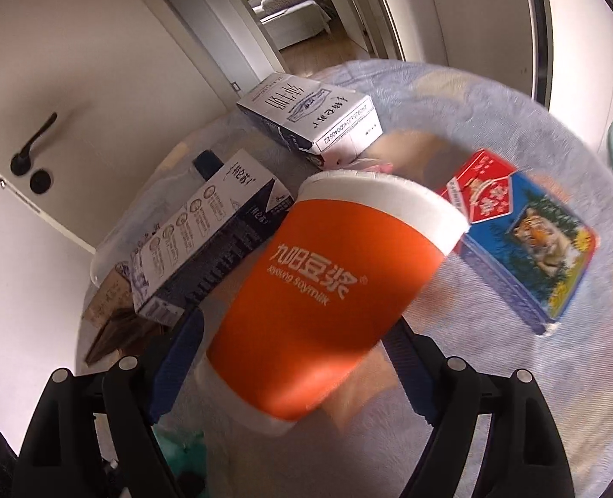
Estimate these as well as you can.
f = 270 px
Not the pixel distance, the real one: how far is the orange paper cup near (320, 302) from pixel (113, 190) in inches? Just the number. 24.6
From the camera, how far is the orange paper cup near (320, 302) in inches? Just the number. 3.6
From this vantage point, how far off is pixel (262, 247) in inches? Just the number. 7.0
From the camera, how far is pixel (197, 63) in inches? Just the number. 32.4
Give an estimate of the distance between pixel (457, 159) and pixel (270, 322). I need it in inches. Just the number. 5.7
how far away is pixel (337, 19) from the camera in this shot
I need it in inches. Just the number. 101.7
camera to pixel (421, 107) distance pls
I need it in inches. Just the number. 6.8
